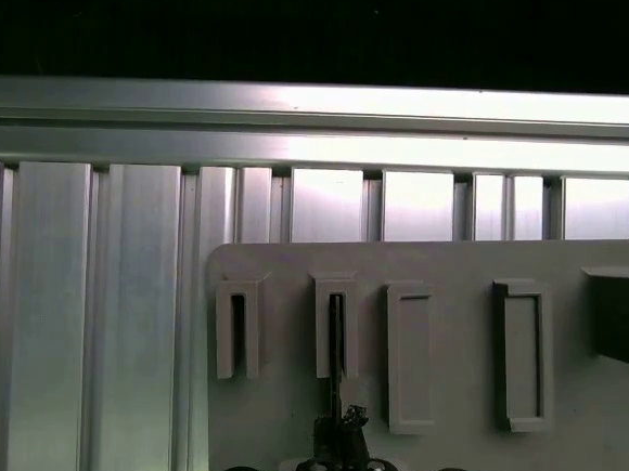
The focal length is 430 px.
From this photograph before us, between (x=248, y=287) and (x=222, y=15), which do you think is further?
(x=222, y=15)

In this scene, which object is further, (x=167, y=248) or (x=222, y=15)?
(x=222, y=15)

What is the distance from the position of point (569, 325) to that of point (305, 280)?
0.374ft

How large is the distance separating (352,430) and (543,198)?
130 mm

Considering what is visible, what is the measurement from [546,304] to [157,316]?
0.523ft

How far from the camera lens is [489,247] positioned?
0.184 m

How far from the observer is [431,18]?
0.743 metres

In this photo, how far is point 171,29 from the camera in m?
0.650

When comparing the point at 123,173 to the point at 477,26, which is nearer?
the point at 123,173

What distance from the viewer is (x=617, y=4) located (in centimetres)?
77.8

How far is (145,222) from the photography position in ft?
0.600

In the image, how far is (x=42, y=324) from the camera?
0.179 metres

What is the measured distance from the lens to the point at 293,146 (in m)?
0.187

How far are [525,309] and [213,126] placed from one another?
0.492 ft

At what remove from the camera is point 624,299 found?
0.165 metres

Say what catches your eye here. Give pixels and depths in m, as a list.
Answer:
- ram (334,348): 0.160 m

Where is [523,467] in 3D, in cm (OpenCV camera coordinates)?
(8.8, 9.8, 17.9)

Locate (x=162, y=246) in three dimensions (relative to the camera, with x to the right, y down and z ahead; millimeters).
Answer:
(-65, 5, 183)
